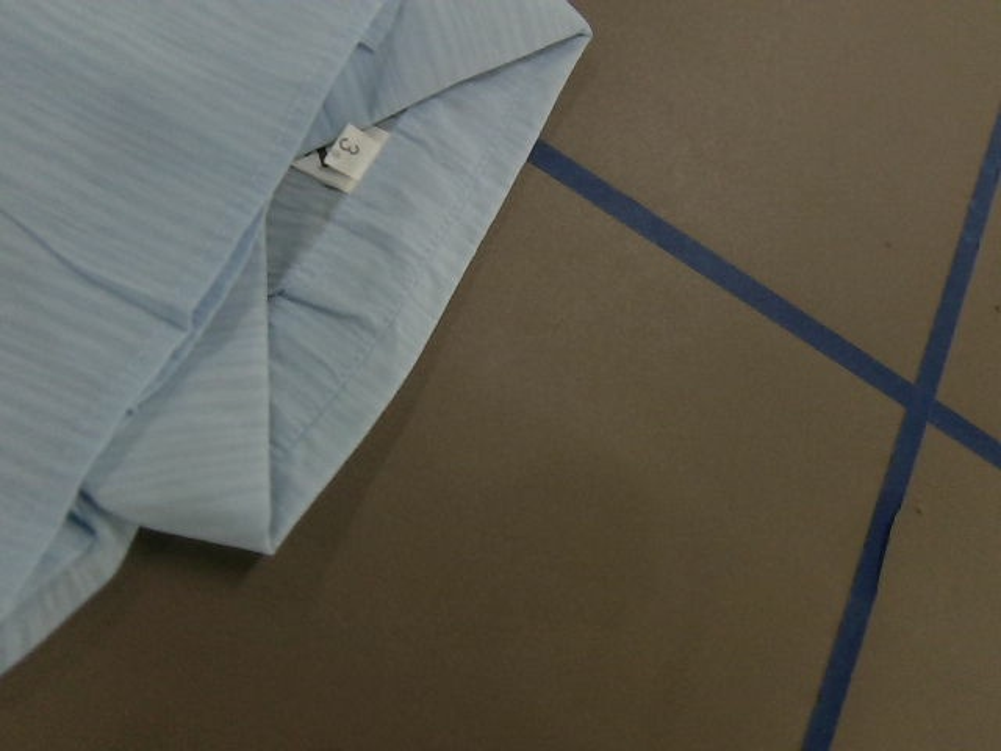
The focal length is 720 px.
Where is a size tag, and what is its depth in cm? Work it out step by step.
Pixel: (341, 163)
Edge pixels: (320, 181), (356, 127)
Apparent span = √((356 - 320)² + (181 - 127)²) = 65 px
Physical span ≈ 2.1 cm
Depth = focal length · physical span / apparent span = 720 · 2.1 / 65 = 23.3 cm
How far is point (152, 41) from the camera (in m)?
0.209
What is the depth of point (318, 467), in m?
0.194
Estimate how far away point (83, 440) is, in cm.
17.8
